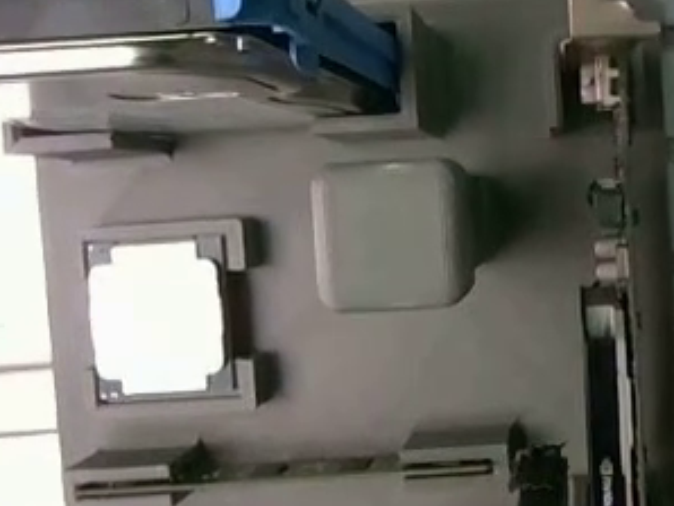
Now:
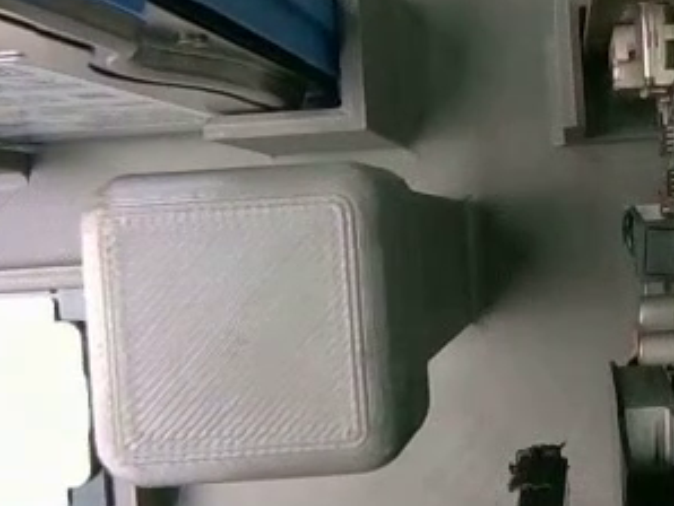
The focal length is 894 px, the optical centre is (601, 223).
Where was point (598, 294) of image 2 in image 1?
[575, 242]
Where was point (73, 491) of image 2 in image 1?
[210, 376]
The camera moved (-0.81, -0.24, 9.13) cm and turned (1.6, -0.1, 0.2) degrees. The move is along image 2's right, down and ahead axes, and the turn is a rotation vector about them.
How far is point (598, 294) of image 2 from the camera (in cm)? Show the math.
Match in image 1: (575, 242)
Lens distortion: small
With the camera's turn undone = (575, 242) rotated by (-1.6, 0.1, -0.2) degrees = (577, 267)
Shift in y = 267 - 294 = -27 px
Pixels from centre = 267 - 223 = 44 px
Depth = (focal length × move down - pixels from centre × move ahead) / shift = (894 × (-0.24) - 44 × 9.13) / (-27) = (-214.56 - 401.72) / (-27) = -616.28 / (-27) = 22.8 cm
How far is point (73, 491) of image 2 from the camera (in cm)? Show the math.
Match in image 1: (210, 376)
Lens distortion: too large to triangulate
Depth ≈ 20.5 cm
